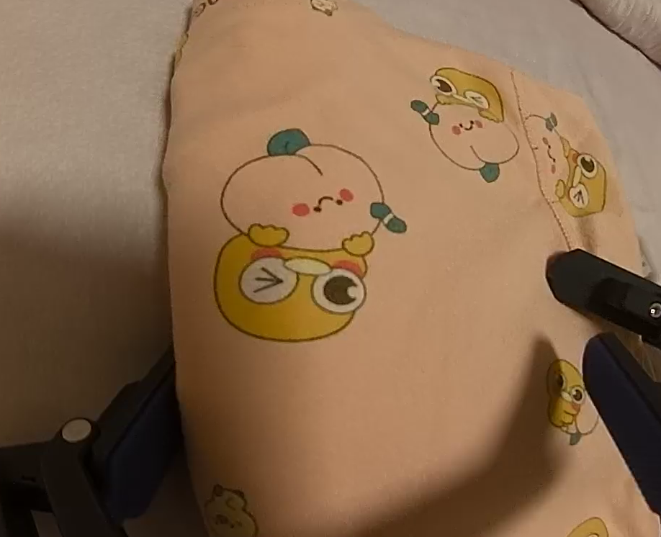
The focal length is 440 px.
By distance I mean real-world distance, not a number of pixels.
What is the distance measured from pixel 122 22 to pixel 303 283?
110mm

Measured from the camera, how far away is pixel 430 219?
113 millimetres

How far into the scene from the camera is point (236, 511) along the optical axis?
0.080 m

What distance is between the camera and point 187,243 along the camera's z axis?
0.316 feet

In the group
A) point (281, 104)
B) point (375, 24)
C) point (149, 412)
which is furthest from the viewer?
point (375, 24)

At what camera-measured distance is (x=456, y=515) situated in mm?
93

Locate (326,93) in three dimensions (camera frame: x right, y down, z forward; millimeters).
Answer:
(-2, -46, 111)

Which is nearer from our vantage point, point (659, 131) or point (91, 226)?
point (91, 226)

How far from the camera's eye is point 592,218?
0.144 m

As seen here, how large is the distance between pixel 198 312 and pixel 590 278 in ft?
0.378

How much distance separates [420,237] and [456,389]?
0.039 metres

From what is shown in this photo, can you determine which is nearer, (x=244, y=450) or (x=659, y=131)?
(x=244, y=450)

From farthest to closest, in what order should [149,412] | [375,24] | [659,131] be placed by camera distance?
[659,131] → [375,24] → [149,412]

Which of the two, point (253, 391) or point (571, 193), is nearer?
point (253, 391)

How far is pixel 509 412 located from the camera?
10.2cm

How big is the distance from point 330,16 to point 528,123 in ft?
0.282

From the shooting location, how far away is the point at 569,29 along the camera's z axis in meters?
0.307

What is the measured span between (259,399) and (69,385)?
0.154 ft

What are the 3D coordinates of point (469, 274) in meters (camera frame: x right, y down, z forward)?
(0.036, 0.002, 0.112)

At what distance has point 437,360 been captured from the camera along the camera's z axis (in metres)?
0.098

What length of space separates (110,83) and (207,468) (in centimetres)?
10.7

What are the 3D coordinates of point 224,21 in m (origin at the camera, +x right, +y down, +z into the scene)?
(-0.033, -0.069, 0.111)

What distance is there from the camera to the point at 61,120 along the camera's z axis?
10.4 cm
